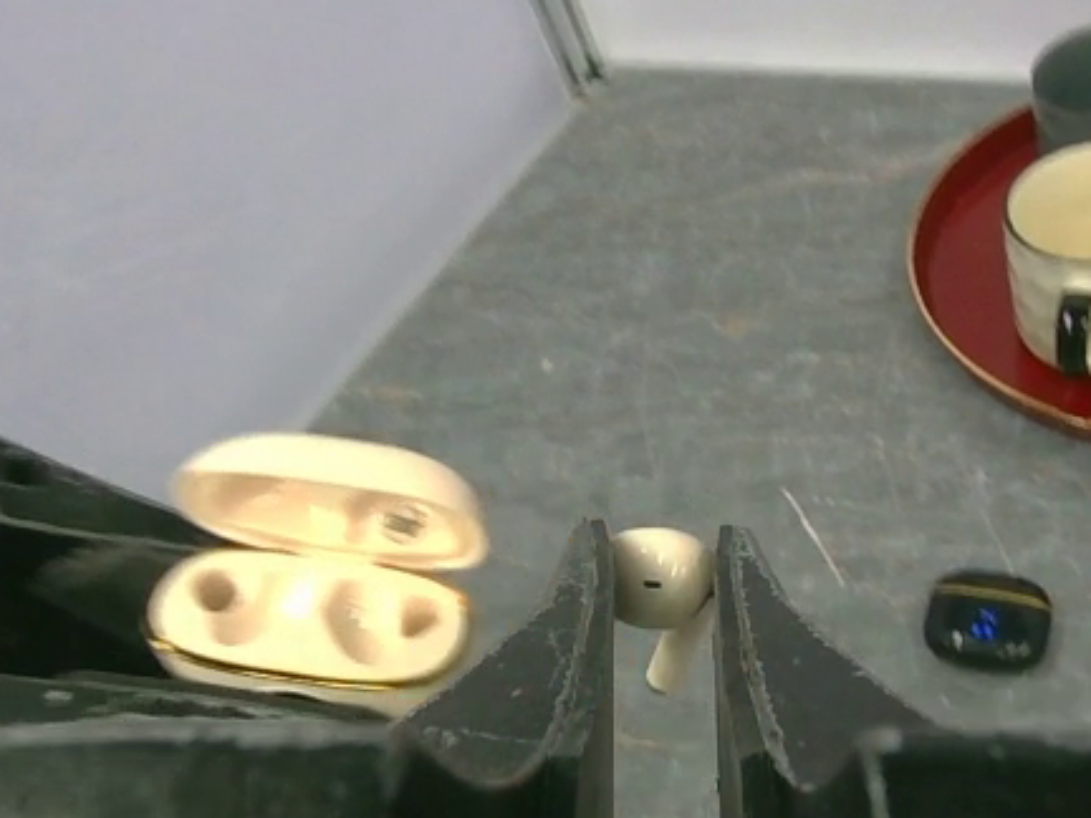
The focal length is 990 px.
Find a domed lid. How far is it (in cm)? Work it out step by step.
Location: (311, 493)
Edges: (176, 475), (479, 518)
Apparent size = √((479 - 176)² + (518 - 475)²) = 306 px
Physical size ≈ 5.1 cm
Distance = focal length · physical size / apparent size = 990 · 5.1 / 306 = 16.5 cm
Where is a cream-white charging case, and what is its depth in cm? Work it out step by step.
Location: (327, 612)
Edges: (297, 693), (341, 439)
Apparent size = √((341 - 297)² + (693 - 439)²) = 258 px
Physical size ≈ 4.2 cm
Distance = focal length · physical size / apparent size = 990 · 4.2 / 258 = 16.1 cm
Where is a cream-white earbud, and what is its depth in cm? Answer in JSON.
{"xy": [665, 566], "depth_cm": 14.3}
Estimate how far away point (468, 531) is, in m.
0.17
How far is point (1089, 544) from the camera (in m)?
0.46
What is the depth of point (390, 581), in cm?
16.9
